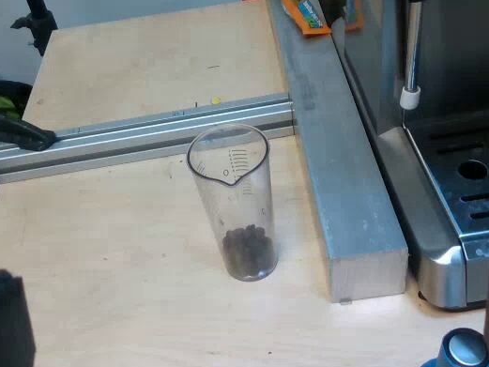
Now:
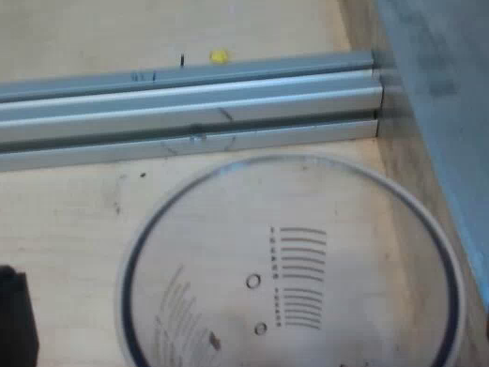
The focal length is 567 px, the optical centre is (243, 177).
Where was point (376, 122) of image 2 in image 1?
[292, 127]
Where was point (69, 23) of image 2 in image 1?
[133, 90]
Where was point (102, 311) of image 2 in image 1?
[169, 216]
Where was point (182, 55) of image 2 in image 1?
[196, 102]
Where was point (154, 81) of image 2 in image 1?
[184, 115]
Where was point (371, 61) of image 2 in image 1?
[287, 98]
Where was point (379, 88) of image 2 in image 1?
[290, 110]
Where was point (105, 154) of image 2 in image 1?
[162, 152]
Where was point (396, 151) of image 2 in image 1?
[297, 137]
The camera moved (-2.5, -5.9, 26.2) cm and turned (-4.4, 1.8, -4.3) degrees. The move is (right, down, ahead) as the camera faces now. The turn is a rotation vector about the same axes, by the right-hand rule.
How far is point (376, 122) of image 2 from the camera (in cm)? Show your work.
In image 1: (292, 127)
Lens distortion: small
Without the rotation = (292, 127) rotated by (4.4, -1.8, 4.3) degrees = (280, 86)
Disparity in x = 280 − 376 = -96 px
Pixels from centre = 280 − 243 = 37 px
Depth = (focal length × move right − pixels from centre × move ahead) / disparity = (567 × (-2.5) − 37 × 26.2) / (-96) = (-1417.5 − 969.4) / (-96) = -2386.9 / (-96) = 24.9 cm
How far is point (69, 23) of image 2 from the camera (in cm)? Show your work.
In image 1: (133, 90)
Lens distortion: small
Without the rotation = (133, 90) rotated by (4.4, -1.8, 4.3) degrees = (121, 35)
Disparity in x = 121 − 69 = 52 px
Pixels from centre = 121 − 243 = -122 px
Depth = (focal length × move right − pixels from centre × move ahead) / disparity = (567 × (-2.5) − (-122) × 26.2) / 52 = (-1417.5 − (-3196.4)) / 52 = 1778.9 / 52 = 34.2 cm
